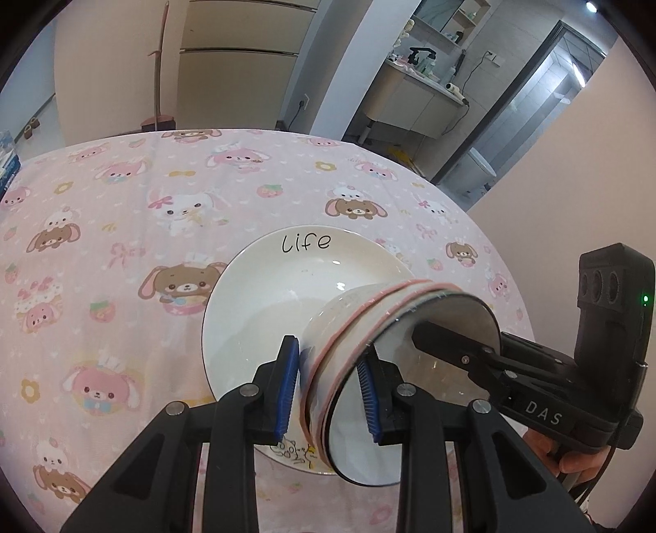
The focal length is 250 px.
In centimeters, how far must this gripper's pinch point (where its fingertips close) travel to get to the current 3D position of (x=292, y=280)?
10.1

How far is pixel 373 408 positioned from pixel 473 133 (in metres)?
2.183

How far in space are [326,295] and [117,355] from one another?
20.0 centimetres

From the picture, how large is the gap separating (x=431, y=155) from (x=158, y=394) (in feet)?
7.797

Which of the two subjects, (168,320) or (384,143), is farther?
(384,143)

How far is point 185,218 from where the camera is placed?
0.234m

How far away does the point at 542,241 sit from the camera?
445 millimetres

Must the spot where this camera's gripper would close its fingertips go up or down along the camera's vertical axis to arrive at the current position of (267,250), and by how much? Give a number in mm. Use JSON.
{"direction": "up", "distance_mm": 56}

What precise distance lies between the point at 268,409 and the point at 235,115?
126.4cm

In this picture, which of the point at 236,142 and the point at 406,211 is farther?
the point at 406,211

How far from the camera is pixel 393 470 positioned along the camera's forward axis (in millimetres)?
98

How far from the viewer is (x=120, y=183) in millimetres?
220

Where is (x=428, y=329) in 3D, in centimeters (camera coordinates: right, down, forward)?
(6.1, 3.2, 14.2)

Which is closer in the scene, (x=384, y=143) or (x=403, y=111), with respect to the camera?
(x=403, y=111)

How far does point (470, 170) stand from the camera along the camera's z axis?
1.998 meters

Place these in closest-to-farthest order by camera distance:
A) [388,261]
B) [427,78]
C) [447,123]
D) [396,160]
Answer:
1. [388,261]
2. [427,78]
3. [447,123]
4. [396,160]

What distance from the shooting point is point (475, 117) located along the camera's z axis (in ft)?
4.647

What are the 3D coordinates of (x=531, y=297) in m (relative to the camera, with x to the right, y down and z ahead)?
(0.524, 0.053, 0.491)

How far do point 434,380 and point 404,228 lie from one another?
0.257 meters

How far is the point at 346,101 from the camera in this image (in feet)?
3.838

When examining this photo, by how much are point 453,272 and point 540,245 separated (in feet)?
1.148

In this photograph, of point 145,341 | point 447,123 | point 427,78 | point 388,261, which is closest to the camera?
point 145,341

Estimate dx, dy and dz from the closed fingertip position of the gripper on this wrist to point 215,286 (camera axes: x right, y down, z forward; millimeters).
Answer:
(-79, -27, 35)

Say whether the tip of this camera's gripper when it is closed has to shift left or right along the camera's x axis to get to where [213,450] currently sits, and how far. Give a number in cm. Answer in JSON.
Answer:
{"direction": "left", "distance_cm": 2.9}

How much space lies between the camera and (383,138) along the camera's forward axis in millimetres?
2045

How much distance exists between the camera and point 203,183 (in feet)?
0.873

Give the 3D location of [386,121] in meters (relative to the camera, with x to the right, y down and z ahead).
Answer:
(0.387, -1.013, 1.394)
